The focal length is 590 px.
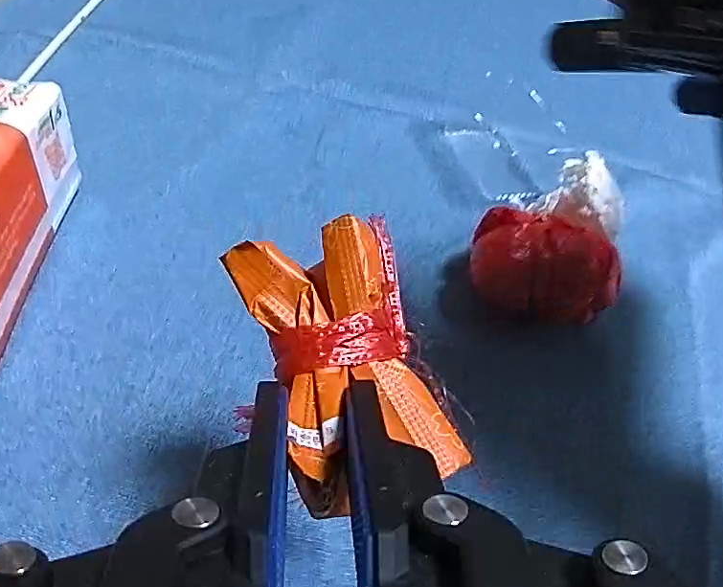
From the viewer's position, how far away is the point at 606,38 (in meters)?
0.14

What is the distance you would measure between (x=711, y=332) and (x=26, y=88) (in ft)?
1.22

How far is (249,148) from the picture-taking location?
32.9cm

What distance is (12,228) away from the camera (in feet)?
0.70

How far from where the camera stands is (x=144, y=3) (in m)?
0.46

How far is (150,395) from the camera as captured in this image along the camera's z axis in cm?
22.2

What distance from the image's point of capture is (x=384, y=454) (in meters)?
0.09

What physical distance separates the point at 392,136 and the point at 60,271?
211 mm

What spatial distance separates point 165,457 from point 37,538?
0.194ft

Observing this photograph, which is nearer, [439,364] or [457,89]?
[439,364]

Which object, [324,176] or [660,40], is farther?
[324,176]

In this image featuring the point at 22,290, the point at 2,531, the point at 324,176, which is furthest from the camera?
the point at 324,176

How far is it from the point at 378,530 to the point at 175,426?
162 millimetres

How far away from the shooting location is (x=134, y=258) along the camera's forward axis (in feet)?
0.87

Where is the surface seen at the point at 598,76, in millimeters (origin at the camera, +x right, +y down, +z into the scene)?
(213, -186, 462)

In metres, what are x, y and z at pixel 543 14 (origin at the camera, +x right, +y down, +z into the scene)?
(0.195, -0.284, 0.541)

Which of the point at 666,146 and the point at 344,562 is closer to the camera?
the point at 344,562

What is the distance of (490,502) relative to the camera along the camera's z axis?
0.21 m

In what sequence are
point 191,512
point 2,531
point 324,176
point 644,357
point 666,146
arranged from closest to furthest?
1. point 191,512
2. point 2,531
3. point 644,357
4. point 324,176
5. point 666,146

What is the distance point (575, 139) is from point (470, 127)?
80mm

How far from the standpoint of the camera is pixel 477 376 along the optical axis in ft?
0.82

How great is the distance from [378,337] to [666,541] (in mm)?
184

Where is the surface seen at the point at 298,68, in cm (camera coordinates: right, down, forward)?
(-4.4, -16.2, 39.9)
